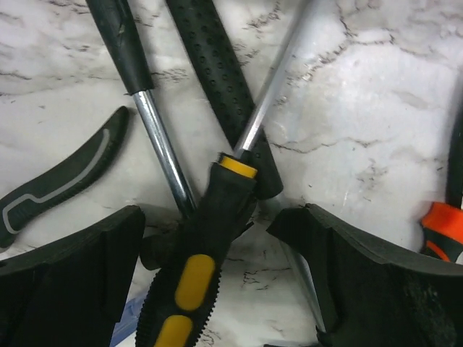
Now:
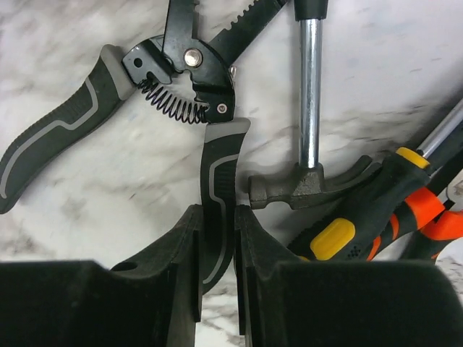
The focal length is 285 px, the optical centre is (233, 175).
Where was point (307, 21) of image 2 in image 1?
moved
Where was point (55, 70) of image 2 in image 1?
[426, 25]
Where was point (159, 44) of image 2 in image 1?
out of view
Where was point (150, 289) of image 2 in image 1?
on the gripper
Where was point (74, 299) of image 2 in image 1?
on the gripper
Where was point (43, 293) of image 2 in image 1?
on the gripper
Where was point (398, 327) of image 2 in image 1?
on the gripper
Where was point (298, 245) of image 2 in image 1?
on the gripper
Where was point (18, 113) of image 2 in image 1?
[367, 63]
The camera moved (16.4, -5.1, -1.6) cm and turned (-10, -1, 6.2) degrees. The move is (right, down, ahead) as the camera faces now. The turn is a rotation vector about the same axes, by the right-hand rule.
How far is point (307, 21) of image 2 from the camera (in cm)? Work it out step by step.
In image 1: it moved, so can't triangulate
Depth ≈ 11.5 cm
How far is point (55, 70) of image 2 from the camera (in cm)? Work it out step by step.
In image 1: (426, 25)
Lens distortion: small
With the camera's turn undone = (426, 25) rotated by (10, 1, -6.2) degrees = (436, -73)
Disparity in x = 436 - 55 = 381 px
Pixels from centre = 436 - 233 = 203 px
Depth = (focal length · move right - pixels from centre · move ahead) / disparity = (285 · 16.4 - 203 · (-1.6)) / 381 = (4674 - (-324.8)) / 381 = 4998.8 / 381 = 13.1 cm
